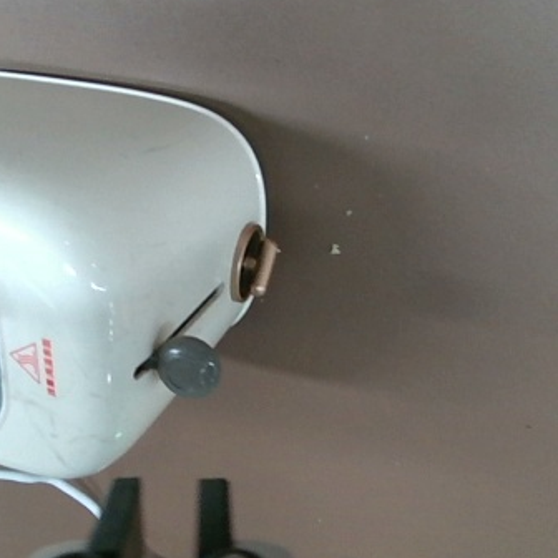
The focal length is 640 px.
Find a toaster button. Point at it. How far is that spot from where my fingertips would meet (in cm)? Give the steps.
Where the fingertips would meet: pixel (173, 501), depth ≈ 15.5 cm
Toaster button: pixel (191, 366), depth ≈ 22.6 cm
Ahead = object depth - fingertip depth = 22.6 - 15.5 = 7.1 cm
Right of the fingertips ≈ 0.2 cm
Down from the fingertips ≈ -2.4 cm
Straight-line distance = √(ahead² + right² + down²) = √(7.1² + 0.2² + (-2.4)²) = 7.5 cm
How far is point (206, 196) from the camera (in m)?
0.27
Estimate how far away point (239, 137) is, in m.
0.32
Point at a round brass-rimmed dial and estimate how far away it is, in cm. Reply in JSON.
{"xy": [253, 264], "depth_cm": 31.3}
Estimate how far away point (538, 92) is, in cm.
27.5
